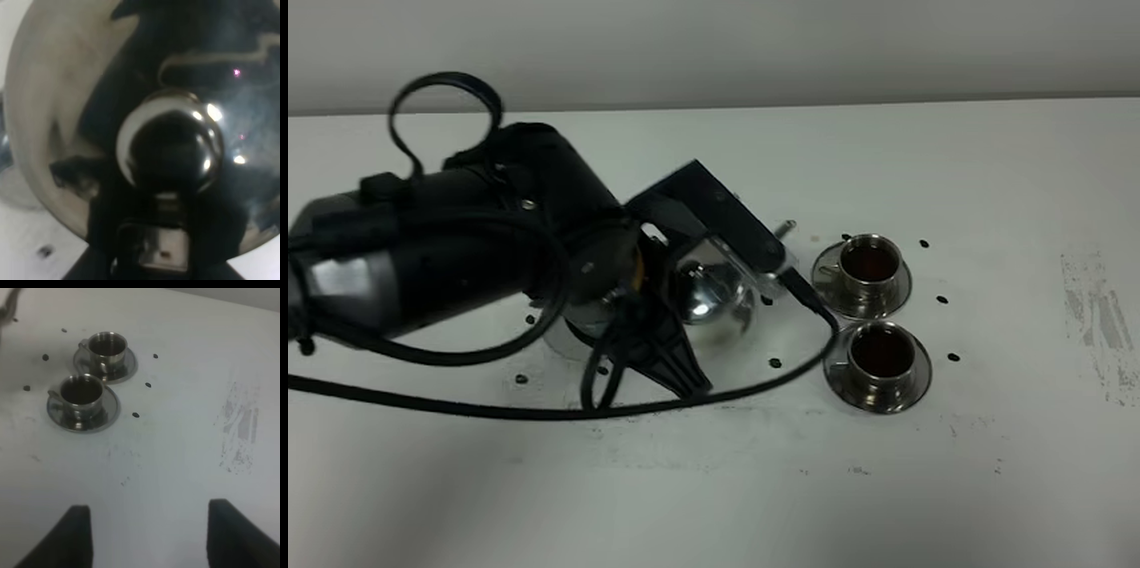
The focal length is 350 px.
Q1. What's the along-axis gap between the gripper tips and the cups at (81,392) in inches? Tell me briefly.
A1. I'd say 13.9 inches.

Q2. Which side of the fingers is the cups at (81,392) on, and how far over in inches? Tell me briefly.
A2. Maybe 2.8 inches to the left.

